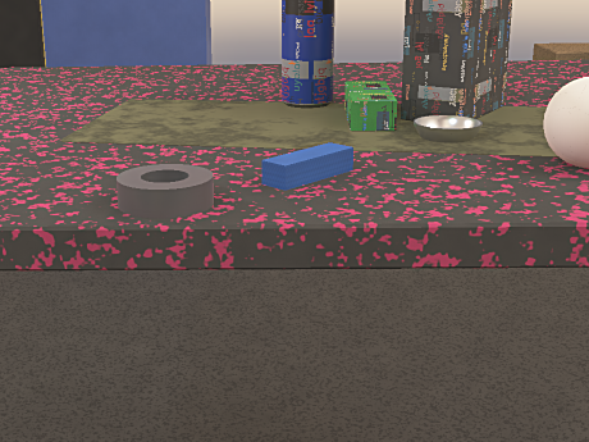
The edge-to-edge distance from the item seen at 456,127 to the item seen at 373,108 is 1.8 cm.
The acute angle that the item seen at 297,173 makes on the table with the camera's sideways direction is 47°.
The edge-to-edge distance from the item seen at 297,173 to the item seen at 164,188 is 4.6 cm.
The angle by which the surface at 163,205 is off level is 90°.
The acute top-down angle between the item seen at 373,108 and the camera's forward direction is 0°.
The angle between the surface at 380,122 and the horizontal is 90°.
